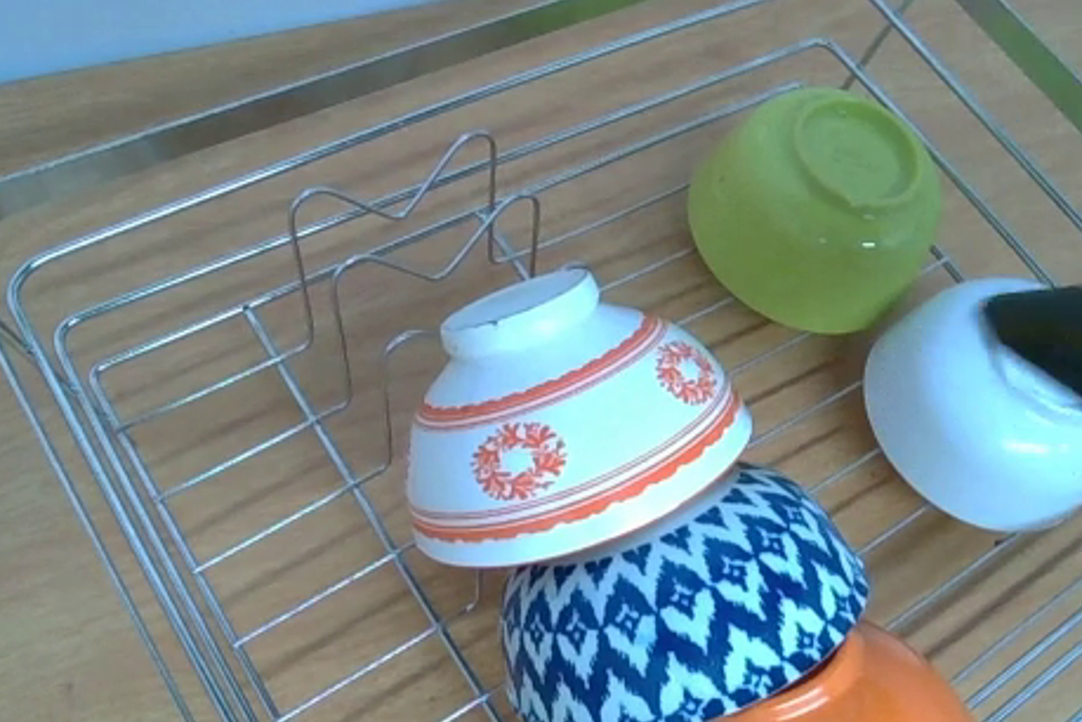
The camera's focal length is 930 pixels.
<question>Which side is the blue-and-white zigzag bowl at (687, 607) on compared to the plain white bowl at (981, 416) in the image, right or left? Format: JSON</question>
<answer>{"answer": "left"}</answer>
<question>Is the yellow-green bowl at (816, 206) wider than what fits between fingers that open to 20 centimeters? Format: JSON</question>
<answer>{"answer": false}</answer>
<question>Right or left: which way would the yellow-green bowl at (816, 206) need to move to be horizontally centred in the frame? Format: JSON</question>
<answer>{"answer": "left"}</answer>
<question>Which way in the image, up or down, should the robot move the yellow-green bowl at (816, 206) to put it at the blue-and-white zigzag bowl at (687, 607)? Format: JSON</question>
<answer>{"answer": "down"}</answer>
<question>is the blue-and-white zigzag bowl at (687, 607) closer to the camera than the plain white bowl at (981, 416) or farther? one word please
Format: JSON</question>
<answer>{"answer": "closer"}</answer>
<question>For the yellow-green bowl at (816, 206) to reach the blue-and-white zigzag bowl at (687, 607), which depth direction relative to the camera is needed: farther or closer? Format: JSON</question>
<answer>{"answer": "closer"}</answer>
